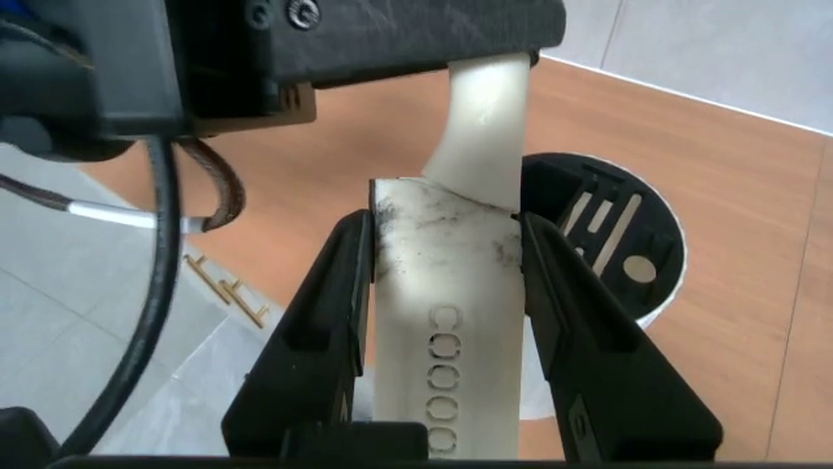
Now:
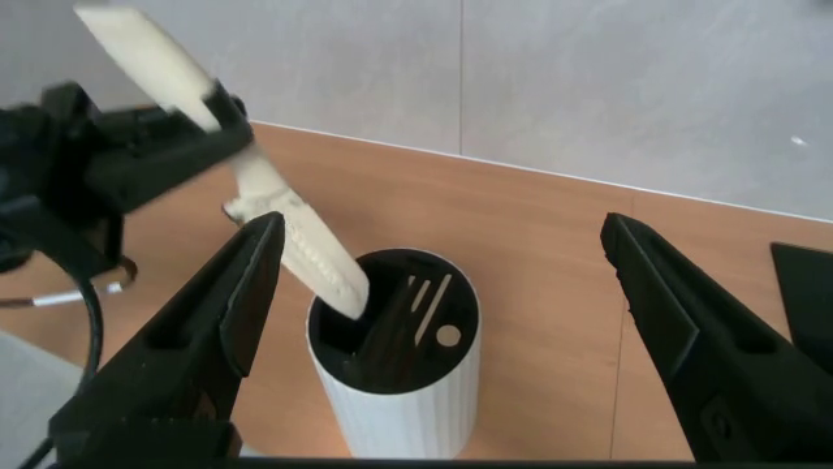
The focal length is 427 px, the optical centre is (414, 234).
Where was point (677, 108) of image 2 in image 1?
out of view
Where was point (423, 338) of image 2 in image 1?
[608, 266]
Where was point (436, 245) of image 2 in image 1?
hidden
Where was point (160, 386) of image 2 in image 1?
on the gripper
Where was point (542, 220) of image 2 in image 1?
[695, 158]
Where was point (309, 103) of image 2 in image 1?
out of view
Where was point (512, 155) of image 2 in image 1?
[668, 75]
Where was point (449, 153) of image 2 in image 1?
[587, 66]
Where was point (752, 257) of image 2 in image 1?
out of view
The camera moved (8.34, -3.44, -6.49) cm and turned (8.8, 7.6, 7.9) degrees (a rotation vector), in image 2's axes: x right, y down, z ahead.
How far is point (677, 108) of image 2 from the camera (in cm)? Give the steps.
Same point in image 1: out of view, so can't triangulate
Depth by eye: about 59.1 cm
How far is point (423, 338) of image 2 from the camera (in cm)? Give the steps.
Same point in image 1: (608, 266)
Lens distortion: small
Corrected for the turn = (608, 266) rotated by (-8.8, -7.6, -7.9) degrees = (553, 307)
Shift in x = 553 - 423 = 130 px
Pixels from centre = 553 - 414 = 139 px
Depth = (focal length * move right - pixels from centre * move ahead) / shift = (427 * 8.34 - 139 * (-6.49)) / 130 = (3561.18 - (-902.11)) / 130 = 4463.29 / 130 = 34.3 cm
